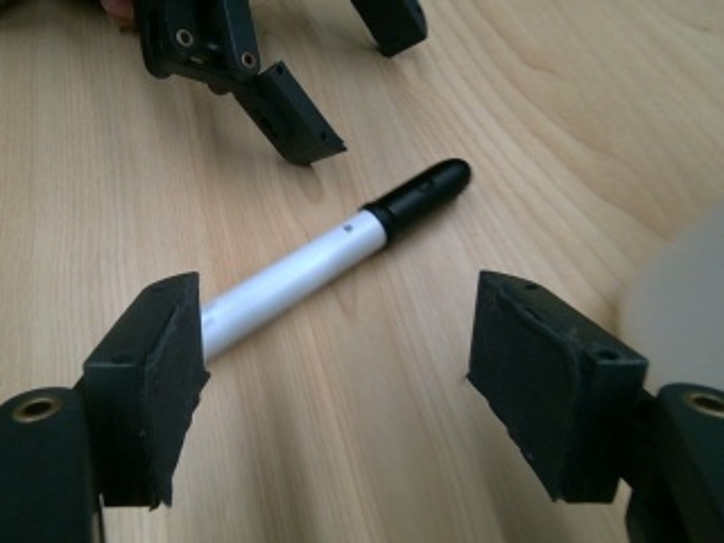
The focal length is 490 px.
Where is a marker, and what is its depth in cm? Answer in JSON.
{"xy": [315, 265], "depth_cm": 16.0}
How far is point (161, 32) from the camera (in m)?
0.15
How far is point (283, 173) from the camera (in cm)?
19.5
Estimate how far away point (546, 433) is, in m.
0.08
